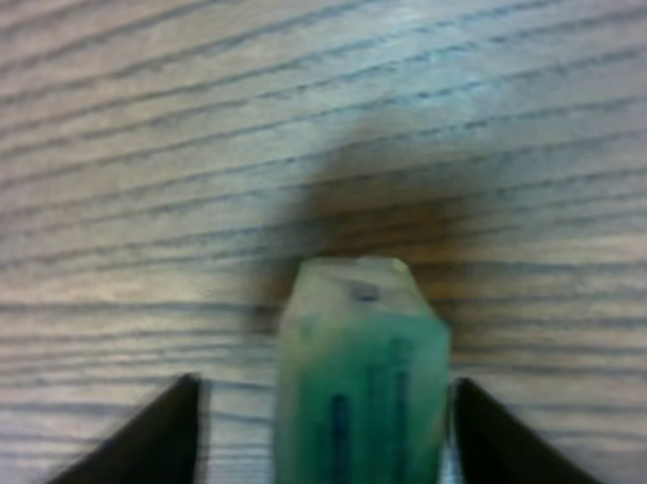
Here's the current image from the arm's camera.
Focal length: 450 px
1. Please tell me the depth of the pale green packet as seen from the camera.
about 7.1 cm
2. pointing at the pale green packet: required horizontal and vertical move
right by 0.4 cm, then up by 2.8 cm
